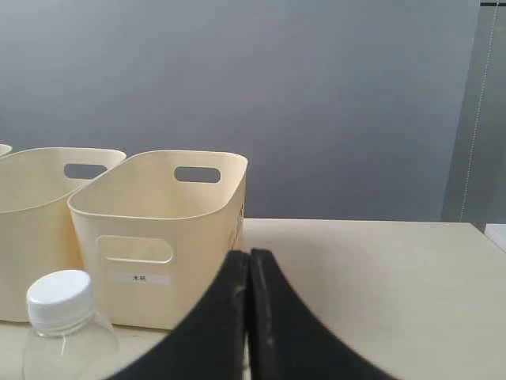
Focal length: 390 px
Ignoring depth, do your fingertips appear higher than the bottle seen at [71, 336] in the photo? Yes.
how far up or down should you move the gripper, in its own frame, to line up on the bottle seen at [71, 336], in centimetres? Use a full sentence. The gripper's vertical error to the bottle seen at [71, 336], expressed in its own frame, is 10.6 cm down.
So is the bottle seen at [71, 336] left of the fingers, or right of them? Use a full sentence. To bring the tool in line with the bottle seen at [71, 336], nudge it left.
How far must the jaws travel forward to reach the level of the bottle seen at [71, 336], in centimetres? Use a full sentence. The gripper's remaining advance to be level with the bottle seen at [71, 336] is 9.1 cm.
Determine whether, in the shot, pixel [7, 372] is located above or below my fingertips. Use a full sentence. In the shot, pixel [7, 372] is below the fingertips.
